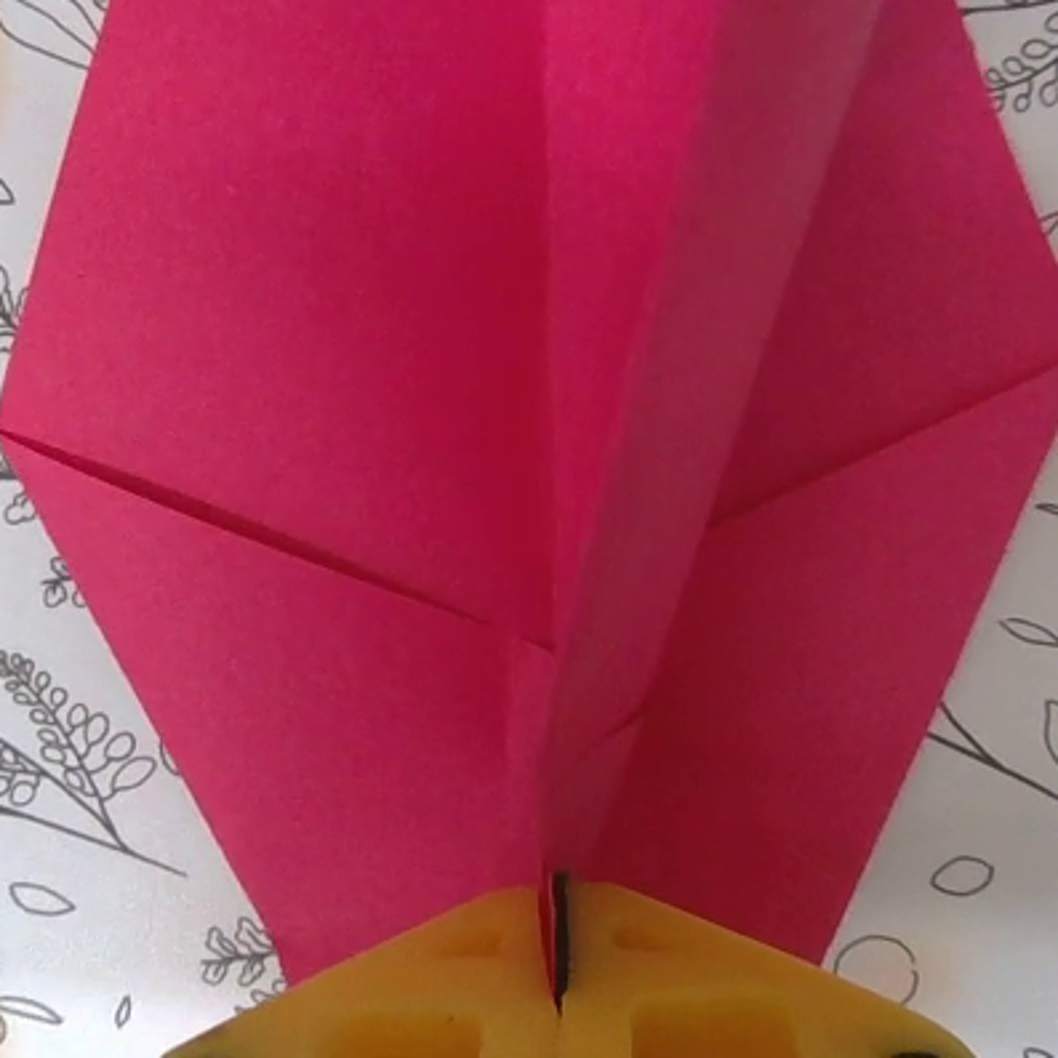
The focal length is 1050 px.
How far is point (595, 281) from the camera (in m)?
0.10
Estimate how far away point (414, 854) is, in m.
0.10
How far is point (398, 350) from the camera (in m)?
0.10
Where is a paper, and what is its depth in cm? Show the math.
Location: (491, 427)
Edge pixels: (3, 438), (1048, 438)
Apparent span = 1048 - 3 = 1045 px
Physical span ~ 10.1 cm
Depth = focal length * physical span / apparent span = 1050 * 10.1 / 1045 = 10.1 cm
